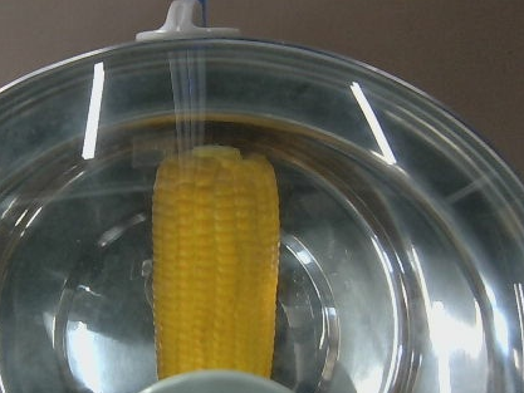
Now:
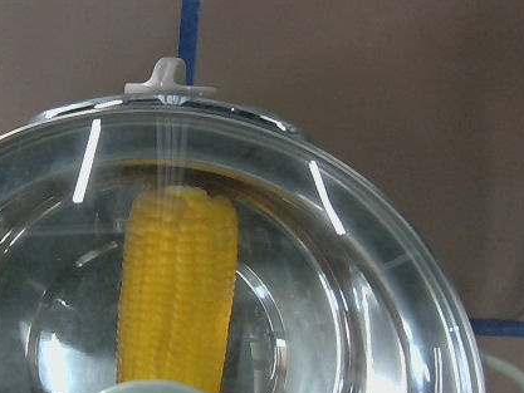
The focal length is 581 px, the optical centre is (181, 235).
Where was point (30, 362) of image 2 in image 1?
[59, 358]
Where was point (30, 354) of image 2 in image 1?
[58, 349]
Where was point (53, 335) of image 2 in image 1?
[80, 324]
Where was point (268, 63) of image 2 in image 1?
[285, 14]
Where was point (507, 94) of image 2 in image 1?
out of view
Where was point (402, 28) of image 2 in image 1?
out of view
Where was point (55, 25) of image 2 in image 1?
out of view
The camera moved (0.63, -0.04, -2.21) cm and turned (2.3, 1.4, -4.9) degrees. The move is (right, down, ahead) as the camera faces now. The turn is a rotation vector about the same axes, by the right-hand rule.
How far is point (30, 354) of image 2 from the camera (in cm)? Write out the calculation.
Same point in image 1: (58, 349)
Lens distortion: small
With the camera's turn undone = (58, 349) rotated by (-2.3, -1.4, 4.9) degrees = (32, 362)
Parallax in y = 362 − 354 = 8 px, too small to triangulate
Depth by eye ≈ 29.4 cm
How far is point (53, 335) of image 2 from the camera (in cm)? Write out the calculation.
Same point in image 1: (80, 324)
Lens distortion: small
With the camera's turn undone = (80, 324) rotated by (-2.3, -1.4, 4.9) degrees = (56, 339)
Parallax in y = 339 − 335 = 4 px, too small to triangulate
Depth by eye ≈ 30.1 cm
